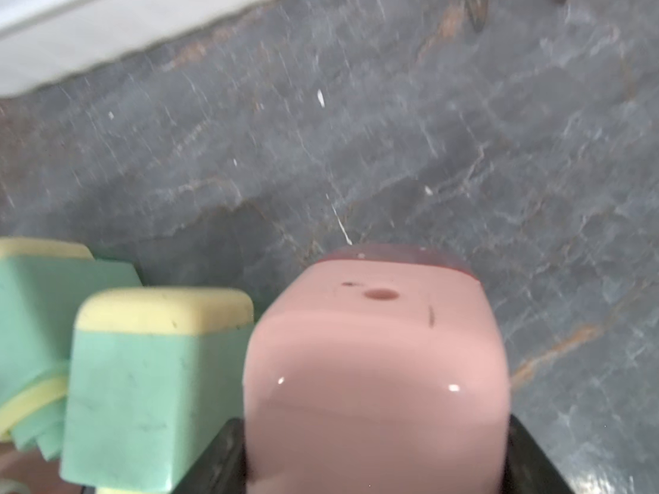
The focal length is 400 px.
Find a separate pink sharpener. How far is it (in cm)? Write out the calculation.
Pixel: (378, 383)
Endpoints: (245, 406), (509, 406)
Apparent size = 509 - 245 = 264 px
Actual size ~ 5.1 cm
Depth = focal length * actual size / apparent size = 400 * 5.1 / 264 = 7.7 cm
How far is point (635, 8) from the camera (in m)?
0.21
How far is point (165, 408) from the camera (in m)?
0.14
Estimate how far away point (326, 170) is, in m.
0.23
